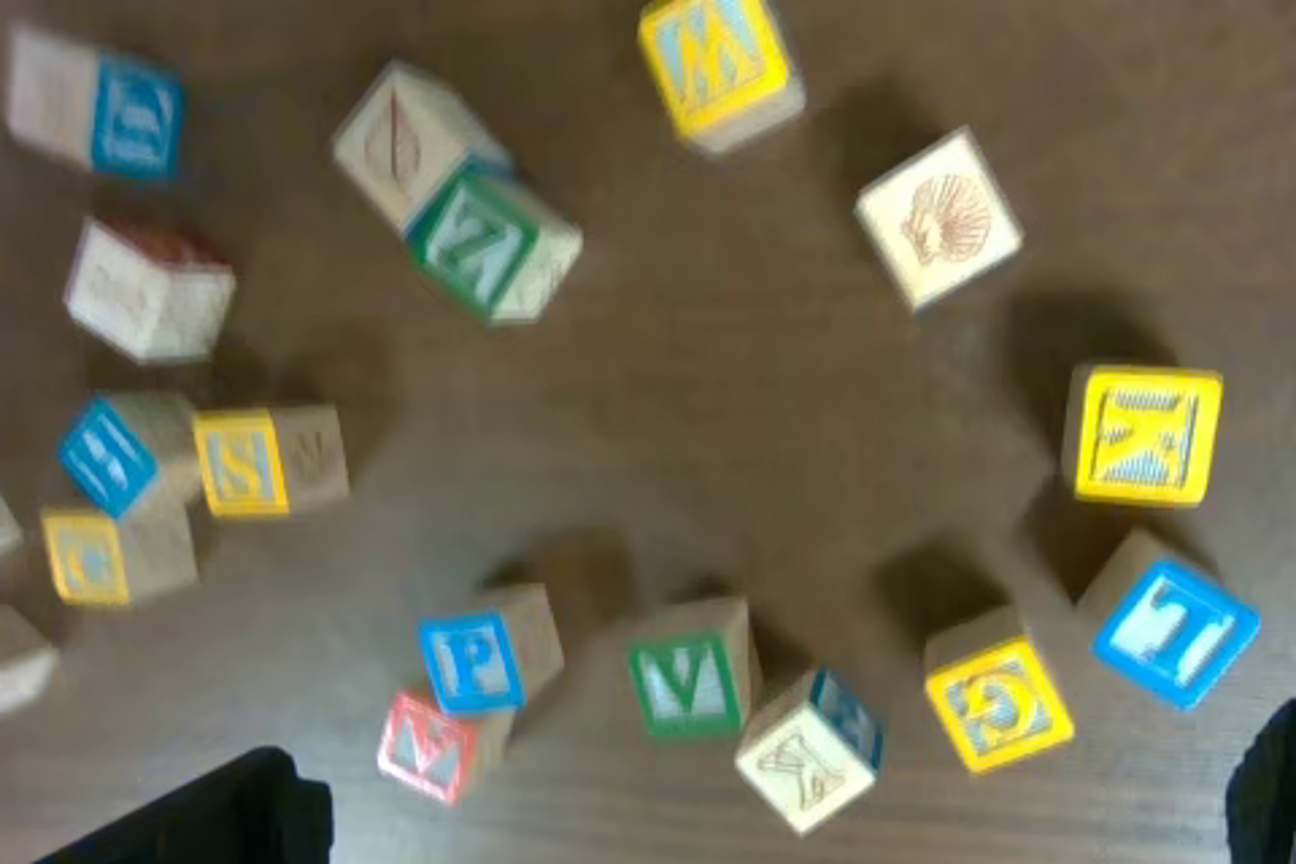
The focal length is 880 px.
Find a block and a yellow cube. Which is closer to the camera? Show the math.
Block: at (811, 746), depth ≈ 25.0 cm
Yellow cube: at (1140, 414), depth ≈ 21.2 cm
Compare the depths: 21.2 < 25.0
Closer to the camera: yellow cube
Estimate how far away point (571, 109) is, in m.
0.262
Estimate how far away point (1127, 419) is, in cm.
21.2
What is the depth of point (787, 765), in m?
0.253
